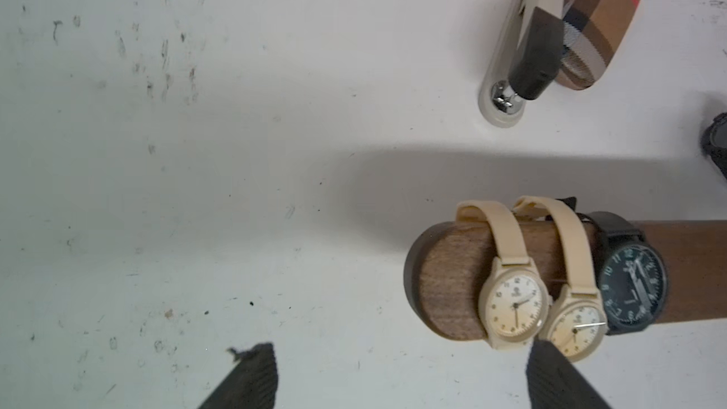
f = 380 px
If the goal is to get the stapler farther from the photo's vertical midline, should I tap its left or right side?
left
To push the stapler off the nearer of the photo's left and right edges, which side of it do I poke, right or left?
left
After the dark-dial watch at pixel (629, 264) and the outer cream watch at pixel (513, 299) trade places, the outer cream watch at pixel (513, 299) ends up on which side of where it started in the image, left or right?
right
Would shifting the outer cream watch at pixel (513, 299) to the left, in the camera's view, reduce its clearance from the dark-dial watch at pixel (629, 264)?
no
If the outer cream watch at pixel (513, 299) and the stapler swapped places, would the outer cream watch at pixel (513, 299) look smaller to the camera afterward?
yes
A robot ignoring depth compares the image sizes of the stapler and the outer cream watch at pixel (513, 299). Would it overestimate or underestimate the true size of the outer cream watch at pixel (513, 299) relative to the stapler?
overestimate
